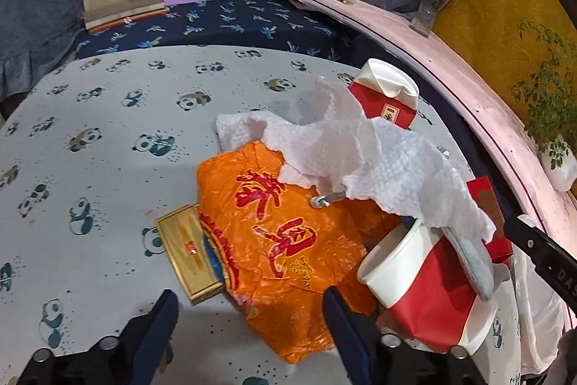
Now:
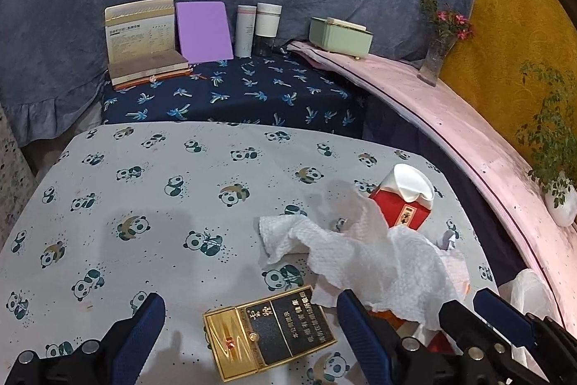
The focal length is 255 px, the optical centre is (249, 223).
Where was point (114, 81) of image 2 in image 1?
[88, 25]
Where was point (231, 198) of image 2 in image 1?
[189, 103]
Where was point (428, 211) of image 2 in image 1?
[414, 113]
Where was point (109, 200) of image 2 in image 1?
[66, 120]
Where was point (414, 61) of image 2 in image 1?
[406, 13]
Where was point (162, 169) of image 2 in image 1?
[122, 86]
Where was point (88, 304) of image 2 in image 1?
[31, 219]
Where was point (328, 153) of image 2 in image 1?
[302, 69]
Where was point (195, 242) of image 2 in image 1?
[145, 144]
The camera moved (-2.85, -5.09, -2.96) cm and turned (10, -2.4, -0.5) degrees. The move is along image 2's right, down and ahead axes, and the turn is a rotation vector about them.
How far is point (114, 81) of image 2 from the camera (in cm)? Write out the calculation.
Match in image 1: (88, 25)
Lens distortion: too large to triangulate
Depth by eye ~ 49.0 cm
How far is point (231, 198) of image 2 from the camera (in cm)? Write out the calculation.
Match in image 1: (189, 103)
Lens distortion: too large to triangulate
Depth by eye ~ 28.1 cm
